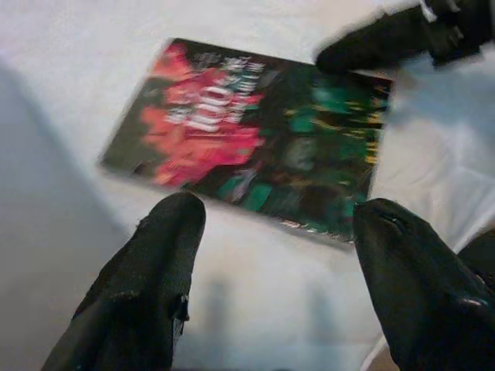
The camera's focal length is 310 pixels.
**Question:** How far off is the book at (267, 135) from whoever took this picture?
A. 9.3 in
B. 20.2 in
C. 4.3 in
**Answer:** A

